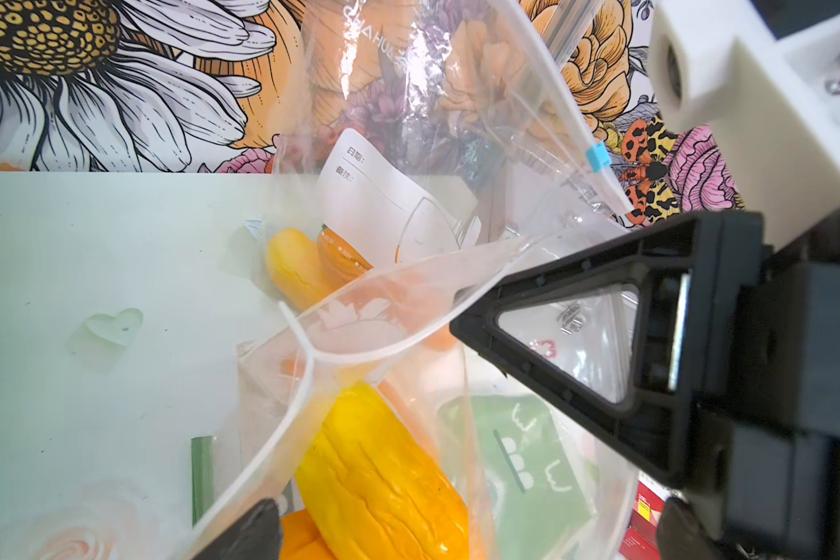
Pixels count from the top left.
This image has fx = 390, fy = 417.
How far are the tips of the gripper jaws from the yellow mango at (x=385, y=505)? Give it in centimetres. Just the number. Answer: 10.6
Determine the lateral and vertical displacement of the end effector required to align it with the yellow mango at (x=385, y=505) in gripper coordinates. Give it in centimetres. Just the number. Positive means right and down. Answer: -4.3, 7.5
